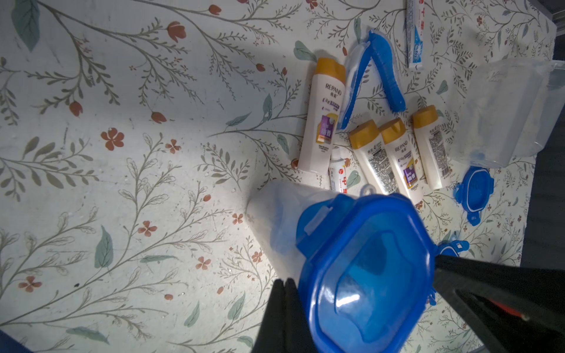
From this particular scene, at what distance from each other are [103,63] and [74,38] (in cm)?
2.2

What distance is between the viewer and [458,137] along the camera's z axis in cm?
33.1

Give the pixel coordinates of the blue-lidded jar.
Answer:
[364,274]

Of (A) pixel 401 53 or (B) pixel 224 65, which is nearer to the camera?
(B) pixel 224 65

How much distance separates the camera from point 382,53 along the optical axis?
24.9 centimetres

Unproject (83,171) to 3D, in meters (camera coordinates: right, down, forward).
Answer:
(-0.163, -0.004, 0.162)

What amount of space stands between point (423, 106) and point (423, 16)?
0.368 ft

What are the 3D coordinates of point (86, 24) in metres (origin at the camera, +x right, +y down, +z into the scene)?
(-0.153, -0.111, 0.154)

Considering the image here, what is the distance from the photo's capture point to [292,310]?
7.3 centimetres

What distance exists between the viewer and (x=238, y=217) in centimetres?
21.4

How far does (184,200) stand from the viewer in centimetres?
19.3

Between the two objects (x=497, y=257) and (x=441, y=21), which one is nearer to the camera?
(x=441, y=21)

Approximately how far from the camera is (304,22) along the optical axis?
0.726ft

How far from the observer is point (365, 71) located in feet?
0.85

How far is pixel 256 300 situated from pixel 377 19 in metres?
0.36

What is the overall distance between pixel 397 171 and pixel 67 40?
0.36 meters

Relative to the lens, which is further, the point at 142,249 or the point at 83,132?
the point at 142,249

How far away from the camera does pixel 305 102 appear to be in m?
0.23
